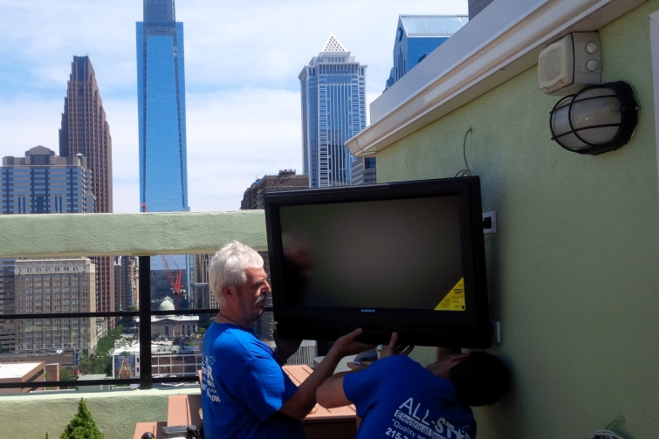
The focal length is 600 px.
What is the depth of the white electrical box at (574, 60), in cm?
149.2
